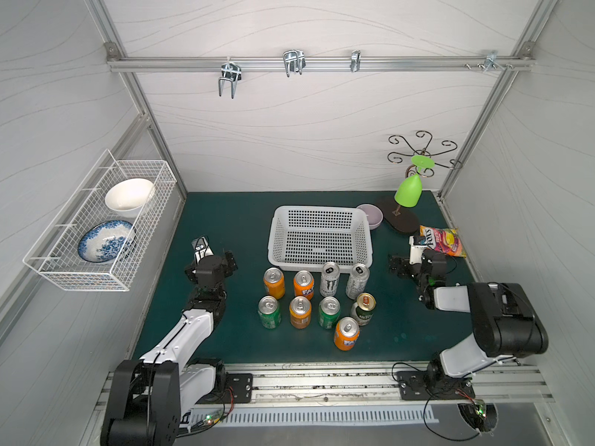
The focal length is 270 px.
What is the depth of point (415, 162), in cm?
89.4
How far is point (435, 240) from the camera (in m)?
1.048
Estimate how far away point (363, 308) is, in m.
0.799
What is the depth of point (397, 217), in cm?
114.5
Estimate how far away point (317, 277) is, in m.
0.870
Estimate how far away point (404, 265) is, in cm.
88.2
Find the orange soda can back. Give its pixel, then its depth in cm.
(301, 306), 78.8 cm
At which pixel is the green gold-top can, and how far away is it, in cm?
(361, 310), 78.8 cm
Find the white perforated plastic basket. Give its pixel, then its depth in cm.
(298, 232), 110.2 cm
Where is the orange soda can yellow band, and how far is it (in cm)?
(275, 281), 84.5 cm
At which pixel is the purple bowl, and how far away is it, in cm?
(375, 214), 112.1 cm
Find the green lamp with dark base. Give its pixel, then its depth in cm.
(404, 219), 114.0 cm
